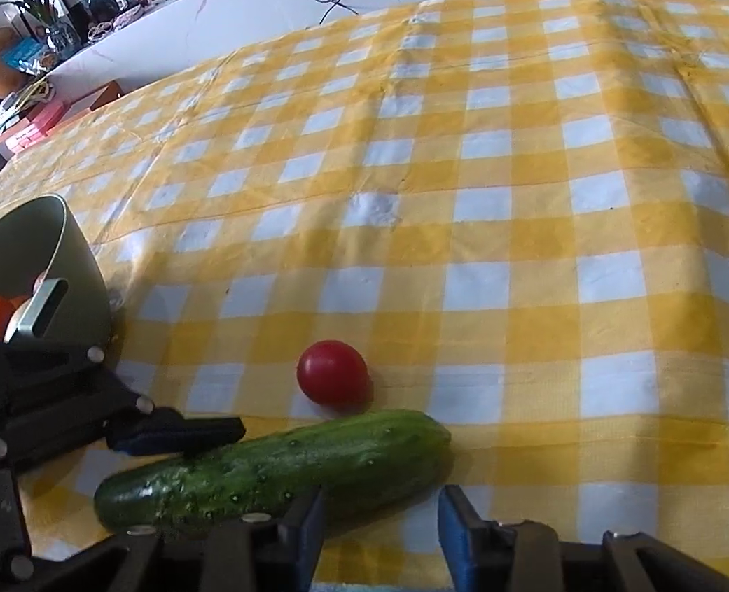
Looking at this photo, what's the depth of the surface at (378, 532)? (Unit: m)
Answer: 0.181 metres
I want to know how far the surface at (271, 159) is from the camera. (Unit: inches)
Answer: 14.8 inches
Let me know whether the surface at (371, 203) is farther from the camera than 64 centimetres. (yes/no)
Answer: no
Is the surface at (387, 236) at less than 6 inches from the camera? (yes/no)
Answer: no
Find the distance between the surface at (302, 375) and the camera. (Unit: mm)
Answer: 212 millimetres
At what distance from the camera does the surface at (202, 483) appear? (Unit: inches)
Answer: 6.8 inches
